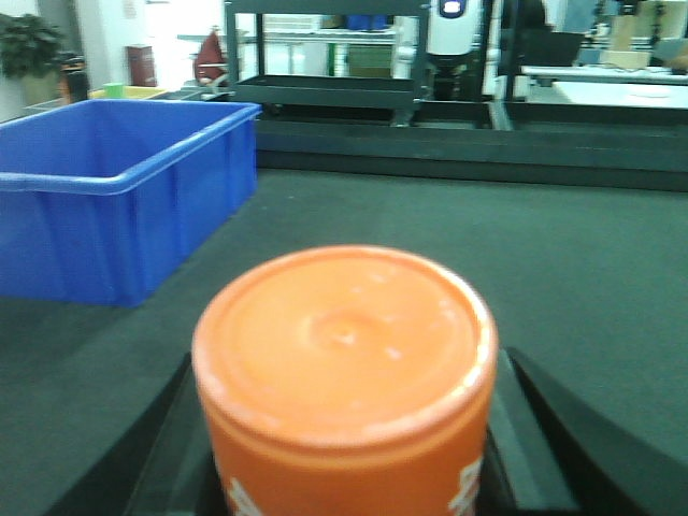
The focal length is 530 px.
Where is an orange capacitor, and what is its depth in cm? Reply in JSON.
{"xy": [344, 367], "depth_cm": 8.2}
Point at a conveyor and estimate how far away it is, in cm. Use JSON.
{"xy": [484, 270], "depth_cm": 75.9}
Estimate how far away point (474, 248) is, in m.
0.825
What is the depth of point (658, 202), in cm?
100.4
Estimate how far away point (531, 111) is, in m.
1.946
